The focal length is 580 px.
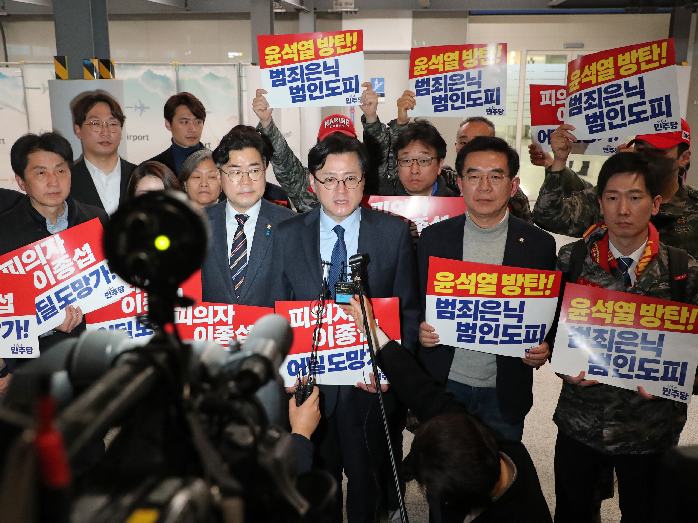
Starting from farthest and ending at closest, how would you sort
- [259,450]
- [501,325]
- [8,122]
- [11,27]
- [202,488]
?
[11,27], [8,122], [501,325], [259,450], [202,488]

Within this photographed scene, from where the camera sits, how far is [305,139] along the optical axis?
9740 millimetres

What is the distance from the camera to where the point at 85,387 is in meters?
0.78

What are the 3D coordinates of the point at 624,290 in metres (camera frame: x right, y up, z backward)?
(1.09, -0.11, -2.31)

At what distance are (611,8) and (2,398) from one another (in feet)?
39.7

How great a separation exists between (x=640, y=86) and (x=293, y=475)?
11.3 ft

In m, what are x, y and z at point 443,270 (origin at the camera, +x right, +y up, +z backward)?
(0.40, -0.04, -2.46)

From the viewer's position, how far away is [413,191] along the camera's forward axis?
3533 mm

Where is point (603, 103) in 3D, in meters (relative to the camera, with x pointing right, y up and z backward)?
(1.54, 0.96, -3.54)

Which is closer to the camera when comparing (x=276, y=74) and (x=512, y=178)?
(x=512, y=178)

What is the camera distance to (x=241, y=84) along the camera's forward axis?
26.9ft

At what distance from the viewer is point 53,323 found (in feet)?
8.21

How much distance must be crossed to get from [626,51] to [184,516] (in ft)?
12.1

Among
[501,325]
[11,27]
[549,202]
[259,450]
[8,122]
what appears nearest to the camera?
[259,450]

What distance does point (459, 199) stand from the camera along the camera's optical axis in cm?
333

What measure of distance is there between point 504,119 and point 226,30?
223 inches

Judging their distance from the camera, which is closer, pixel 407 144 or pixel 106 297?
pixel 106 297

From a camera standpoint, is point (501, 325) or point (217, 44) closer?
point (501, 325)

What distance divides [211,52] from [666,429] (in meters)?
10.3

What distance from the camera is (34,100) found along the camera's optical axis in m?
7.39

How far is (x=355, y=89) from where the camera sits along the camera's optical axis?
3954 millimetres

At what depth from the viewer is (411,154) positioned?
347cm

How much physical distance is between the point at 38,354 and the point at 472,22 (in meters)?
10.2
